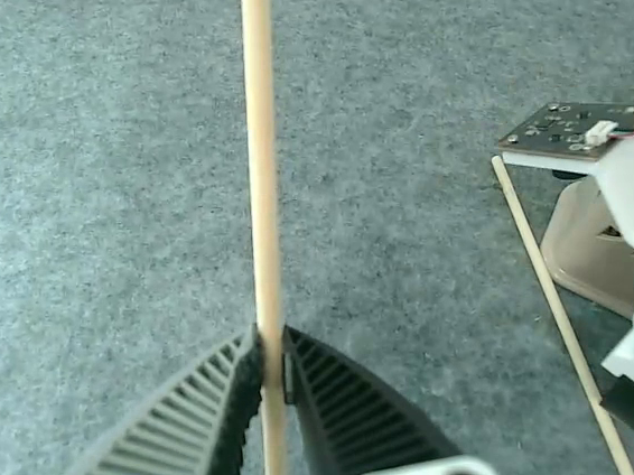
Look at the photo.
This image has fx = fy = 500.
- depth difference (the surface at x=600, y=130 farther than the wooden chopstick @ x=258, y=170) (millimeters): 51
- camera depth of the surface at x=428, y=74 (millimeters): 327
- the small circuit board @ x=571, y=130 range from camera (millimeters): 178
